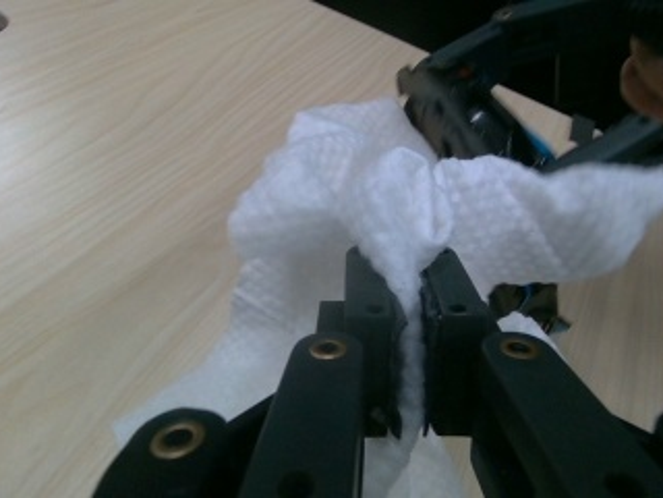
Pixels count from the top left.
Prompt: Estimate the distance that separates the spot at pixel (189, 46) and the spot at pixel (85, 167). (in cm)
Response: about 15.3 cm

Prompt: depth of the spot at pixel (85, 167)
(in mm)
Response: about 264 mm

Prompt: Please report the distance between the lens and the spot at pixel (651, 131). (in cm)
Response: about 11.6 cm

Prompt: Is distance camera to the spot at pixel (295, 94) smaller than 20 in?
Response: yes

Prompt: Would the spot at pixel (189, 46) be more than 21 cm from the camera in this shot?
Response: yes

